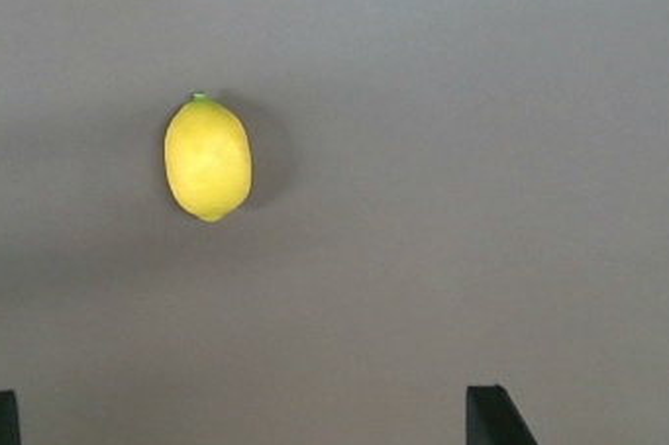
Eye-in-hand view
(1) How far left/right must the TCP travel to sit in line with the lemon (inches)? Use a full sentence.
Solution: Laterally, the lemon lies away from the gripper tips by 1.9 inches left.
(2) How far forward of the tool tip is the lemon, along the tool axis (inches)? Use a full sentence.
Solution: Counting only the direction the gripper points, the lemon is ahead of the jaw tips by 14.6 inches.
(3) Teleop check: in the wrist view, should I jog up or down to line up with the lemon, and how far (inches)? Use a full sentence.
Solution: According to the wrist camera, the lemon sits relative to the claw's center line at 0.2 inches up.
